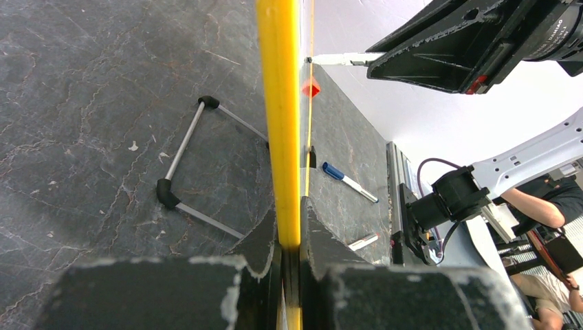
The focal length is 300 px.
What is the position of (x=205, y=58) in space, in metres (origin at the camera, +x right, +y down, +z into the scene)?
(-0.118, -0.140, 0.386)

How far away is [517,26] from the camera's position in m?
0.21

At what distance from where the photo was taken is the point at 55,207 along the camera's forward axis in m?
0.18

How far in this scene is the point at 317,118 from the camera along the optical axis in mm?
553

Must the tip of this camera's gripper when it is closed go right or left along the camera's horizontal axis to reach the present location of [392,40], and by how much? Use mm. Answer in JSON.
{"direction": "right", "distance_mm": 80}

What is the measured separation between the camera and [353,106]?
0.77m

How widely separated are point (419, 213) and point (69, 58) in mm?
576

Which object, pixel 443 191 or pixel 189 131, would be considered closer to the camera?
pixel 189 131

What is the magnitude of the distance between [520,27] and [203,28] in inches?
14.87

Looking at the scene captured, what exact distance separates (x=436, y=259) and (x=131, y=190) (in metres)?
0.55

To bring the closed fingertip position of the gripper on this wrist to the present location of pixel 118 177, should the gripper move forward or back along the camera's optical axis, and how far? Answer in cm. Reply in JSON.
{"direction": "forward", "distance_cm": 6.8}

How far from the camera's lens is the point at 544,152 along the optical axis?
1.553 ft

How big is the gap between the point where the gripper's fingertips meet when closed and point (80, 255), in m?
0.13

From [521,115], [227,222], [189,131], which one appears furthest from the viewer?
[521,115]

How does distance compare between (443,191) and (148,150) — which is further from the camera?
(443,191)

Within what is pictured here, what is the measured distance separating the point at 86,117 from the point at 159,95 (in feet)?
0.26

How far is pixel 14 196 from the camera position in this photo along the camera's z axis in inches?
6.58

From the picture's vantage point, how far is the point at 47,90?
0.700ft

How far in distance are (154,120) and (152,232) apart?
0.358ft

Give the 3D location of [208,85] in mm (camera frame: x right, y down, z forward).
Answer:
(-106, -98, 360)

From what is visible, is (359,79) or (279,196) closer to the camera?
(279,196)

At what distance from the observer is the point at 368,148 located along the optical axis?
2.246 feet

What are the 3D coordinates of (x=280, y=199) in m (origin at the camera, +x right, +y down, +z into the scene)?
(-0.004, 0.008, 0.076)

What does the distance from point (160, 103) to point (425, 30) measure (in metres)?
0.24

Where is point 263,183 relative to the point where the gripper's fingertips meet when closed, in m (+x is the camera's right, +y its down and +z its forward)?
(-0.035, 0.001, 0.186)

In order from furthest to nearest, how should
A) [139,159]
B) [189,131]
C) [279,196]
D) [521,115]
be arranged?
1. [521,115]
2. [189,131]
3. [139,159]
4. [279,196]

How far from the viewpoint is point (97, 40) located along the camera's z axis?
272mm
